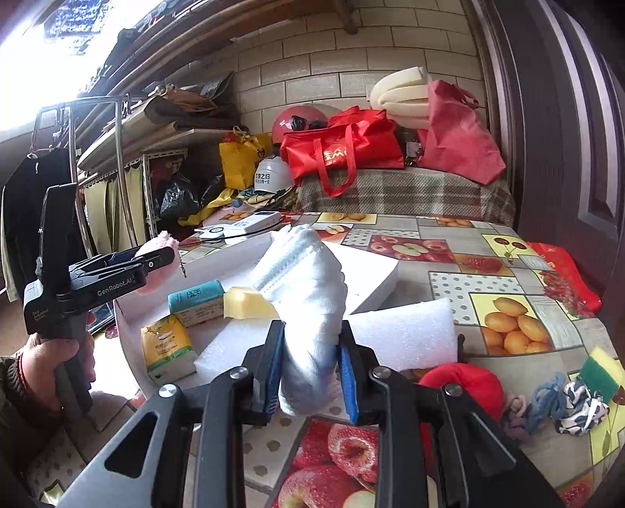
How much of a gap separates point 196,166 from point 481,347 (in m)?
1.351

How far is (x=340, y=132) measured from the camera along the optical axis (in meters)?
0.706

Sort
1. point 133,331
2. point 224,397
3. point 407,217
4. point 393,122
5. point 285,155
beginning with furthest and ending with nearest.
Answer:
point 285,155 > point 393,122 > point 407,217 > point 133,331 > point 224,397

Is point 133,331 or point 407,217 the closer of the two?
point 133,331

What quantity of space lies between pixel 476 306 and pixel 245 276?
1.111 ft

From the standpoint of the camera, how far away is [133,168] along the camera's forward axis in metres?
0.919

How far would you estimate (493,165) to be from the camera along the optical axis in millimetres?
504

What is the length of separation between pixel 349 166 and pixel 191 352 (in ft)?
2.165

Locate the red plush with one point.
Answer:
(464, 386)

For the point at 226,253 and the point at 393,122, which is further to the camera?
the point at 393,122

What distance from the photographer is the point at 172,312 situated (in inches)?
9.51

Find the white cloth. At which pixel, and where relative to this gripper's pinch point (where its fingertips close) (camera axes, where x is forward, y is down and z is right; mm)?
[308, 305], offset (-23, -18, -2)

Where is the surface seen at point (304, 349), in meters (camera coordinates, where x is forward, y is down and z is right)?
(0.097, 0.035, -0.002)

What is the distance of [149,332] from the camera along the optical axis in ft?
0.676

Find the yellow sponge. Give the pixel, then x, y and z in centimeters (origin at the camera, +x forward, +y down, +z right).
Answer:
(245, 303), at (22.2, 3.6, -6.1)

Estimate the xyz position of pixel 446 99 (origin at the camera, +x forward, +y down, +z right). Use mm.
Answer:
(522, -509, 422)

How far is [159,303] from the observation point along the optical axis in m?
0.305

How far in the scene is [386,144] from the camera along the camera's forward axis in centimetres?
67.5

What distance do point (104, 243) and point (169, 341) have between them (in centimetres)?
168.3

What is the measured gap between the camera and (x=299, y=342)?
0.099 meters
